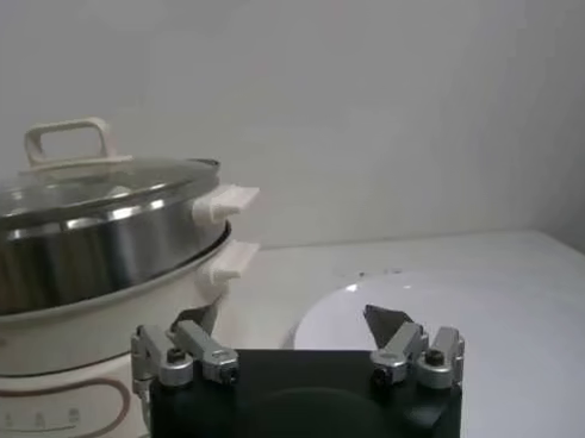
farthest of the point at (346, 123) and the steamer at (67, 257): The point at (346, 123).
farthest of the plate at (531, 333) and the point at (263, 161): The point at (263, 161).
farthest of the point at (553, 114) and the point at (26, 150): The point at (553, 114).
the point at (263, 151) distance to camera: 29.5in.
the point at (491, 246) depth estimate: 27.2in.
